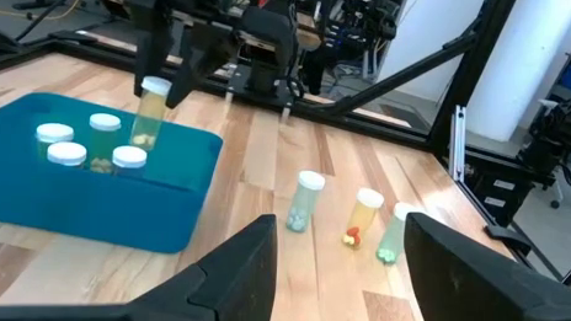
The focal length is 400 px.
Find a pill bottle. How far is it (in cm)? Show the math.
Location: (368, 197)
Edges: (347, 244), (373, 191)
Size in pixels = sqrt((373 - 347)^2 + (244 - 191)^2) = 59 px
Actual size ≈ 6.5 cm
Distance = focal length * actual size / size in pixels = 400 * 6.5 / 59 = 44.1 cm
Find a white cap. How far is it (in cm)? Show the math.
Location: (129, 156)
Edges: (113, 157), (145, 157)
Size in pixels = 145 - 113 = 32 px
Actual size ≈ 2.5 cm
Distance = focal length * actual size / size in pixels = 400 * 2.5 / 32 = 31.2 cm
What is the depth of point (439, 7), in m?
3.666
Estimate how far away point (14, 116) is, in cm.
34.7
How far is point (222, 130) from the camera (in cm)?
60.3
